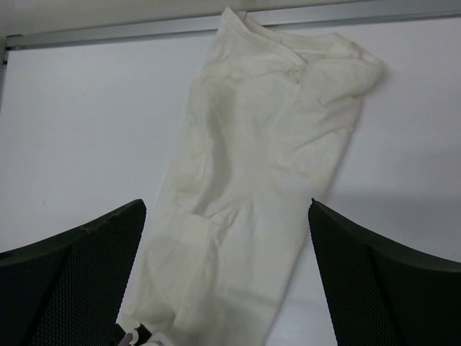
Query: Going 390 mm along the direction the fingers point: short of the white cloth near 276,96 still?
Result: no
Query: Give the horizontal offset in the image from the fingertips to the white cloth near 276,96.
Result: My estimate is 54 mm right.
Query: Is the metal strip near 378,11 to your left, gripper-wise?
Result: no
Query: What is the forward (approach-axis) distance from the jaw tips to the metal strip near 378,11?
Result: About 279 mm.
